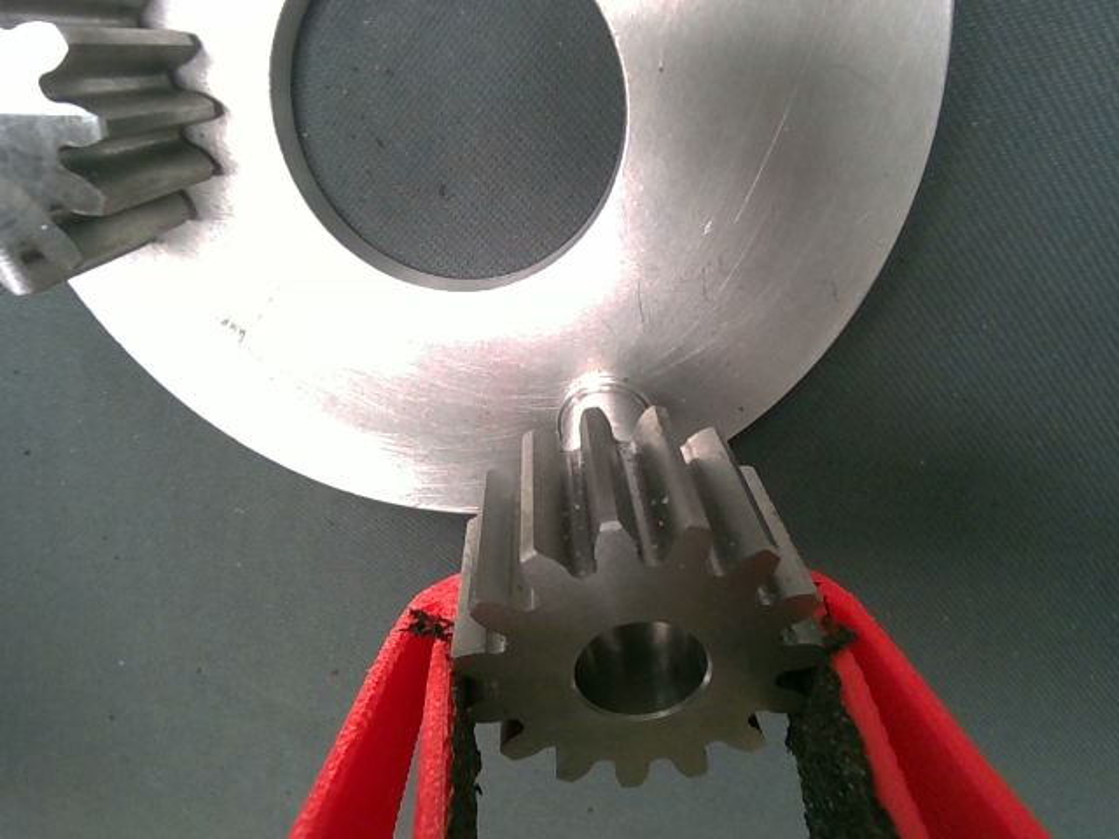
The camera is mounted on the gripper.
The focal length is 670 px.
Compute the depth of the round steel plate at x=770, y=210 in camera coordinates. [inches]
around 4.0 in
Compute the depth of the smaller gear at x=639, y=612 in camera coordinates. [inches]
around 2.8 in
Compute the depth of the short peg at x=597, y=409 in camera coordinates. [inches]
around 3.7 in
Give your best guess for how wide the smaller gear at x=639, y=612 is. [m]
around 0.047 m
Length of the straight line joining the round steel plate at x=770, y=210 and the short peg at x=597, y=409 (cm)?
around 4.1 cm
